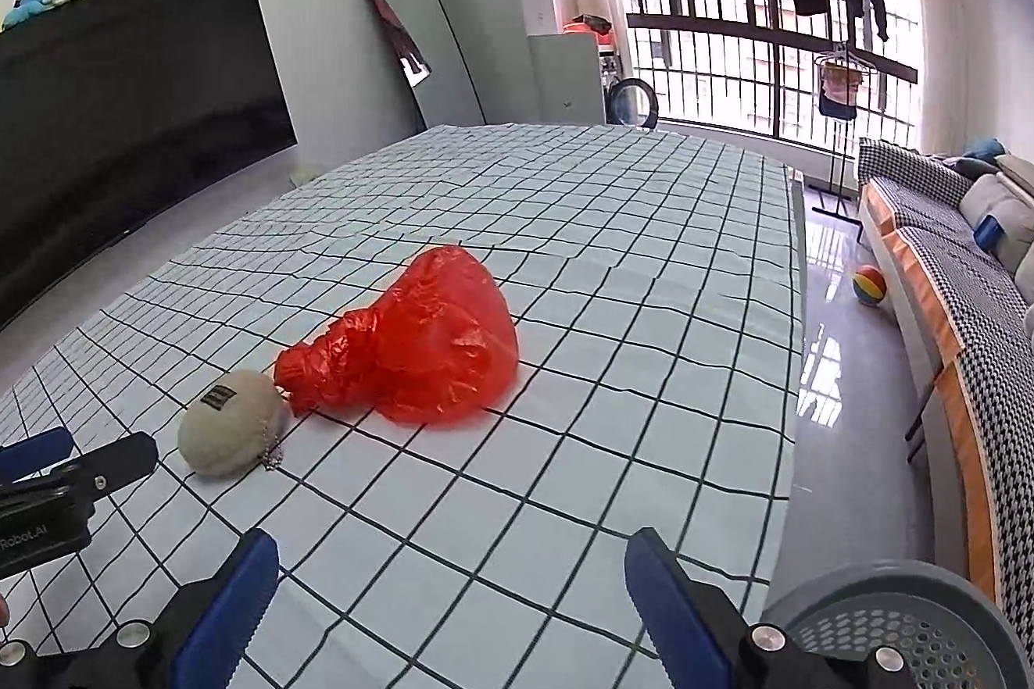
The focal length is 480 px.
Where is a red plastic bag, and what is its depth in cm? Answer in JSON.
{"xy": [434, 351], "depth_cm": 24.9}
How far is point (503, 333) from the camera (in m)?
0.275
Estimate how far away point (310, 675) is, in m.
0.180
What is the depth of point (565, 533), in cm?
21.3
